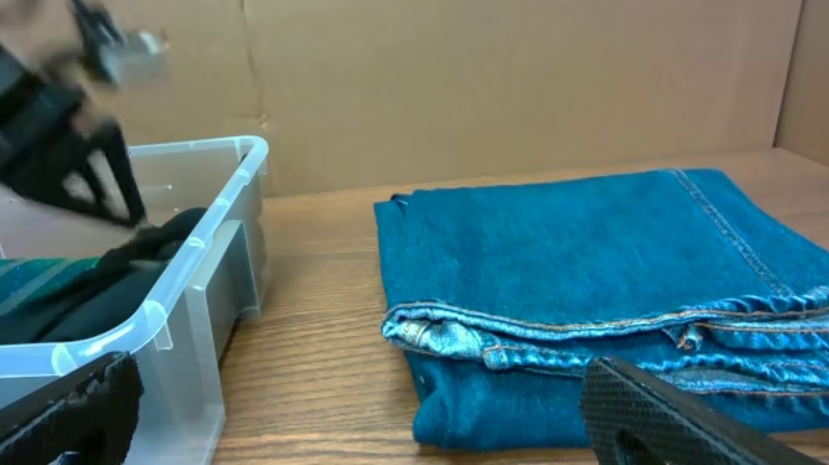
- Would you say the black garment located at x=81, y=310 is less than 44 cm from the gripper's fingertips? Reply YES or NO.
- YES
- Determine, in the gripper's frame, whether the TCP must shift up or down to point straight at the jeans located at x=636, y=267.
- down
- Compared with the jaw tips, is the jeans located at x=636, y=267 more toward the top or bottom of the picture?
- top
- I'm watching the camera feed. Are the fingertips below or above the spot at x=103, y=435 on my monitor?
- above
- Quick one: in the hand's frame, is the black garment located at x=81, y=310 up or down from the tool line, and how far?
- down 10.8 cm
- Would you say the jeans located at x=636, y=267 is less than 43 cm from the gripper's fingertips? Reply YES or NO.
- YES
